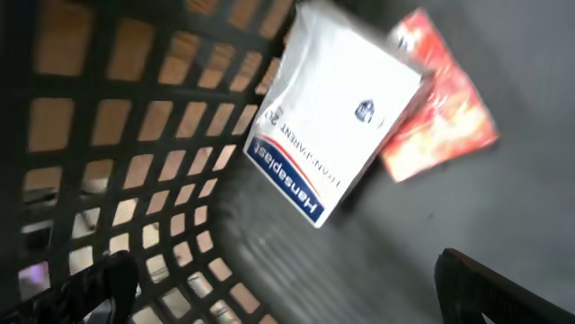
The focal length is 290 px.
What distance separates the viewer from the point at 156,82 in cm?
13.6

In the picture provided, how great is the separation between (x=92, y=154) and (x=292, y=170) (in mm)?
112

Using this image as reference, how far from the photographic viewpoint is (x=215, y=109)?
0.179 m

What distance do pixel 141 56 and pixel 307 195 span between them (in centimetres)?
12.4

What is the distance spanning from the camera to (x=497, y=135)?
0.156 m

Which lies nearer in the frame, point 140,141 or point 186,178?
point 140,141

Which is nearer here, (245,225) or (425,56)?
(425,56)

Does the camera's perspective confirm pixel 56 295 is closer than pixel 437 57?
Yes

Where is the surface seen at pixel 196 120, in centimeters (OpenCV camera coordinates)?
(-5.5, -2.5, 17.5)

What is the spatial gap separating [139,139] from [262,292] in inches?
6.72

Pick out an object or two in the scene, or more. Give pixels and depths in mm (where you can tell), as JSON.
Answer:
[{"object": "grey mesh basket", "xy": [136, 135]}, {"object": "white Hansaplast box", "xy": [337, 127], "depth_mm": 172}, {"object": "red packet", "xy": [440, 100], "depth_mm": 158}]

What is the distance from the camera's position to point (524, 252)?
0.160 metres

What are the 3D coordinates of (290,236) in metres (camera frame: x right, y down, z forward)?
(0.002, 0.061, 0.241)

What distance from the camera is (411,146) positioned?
0.171 m

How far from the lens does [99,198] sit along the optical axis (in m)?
0.163

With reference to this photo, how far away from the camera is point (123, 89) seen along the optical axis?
12.7 centimetres

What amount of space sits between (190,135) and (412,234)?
0.156 metres

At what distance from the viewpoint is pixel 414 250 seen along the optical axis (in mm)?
192
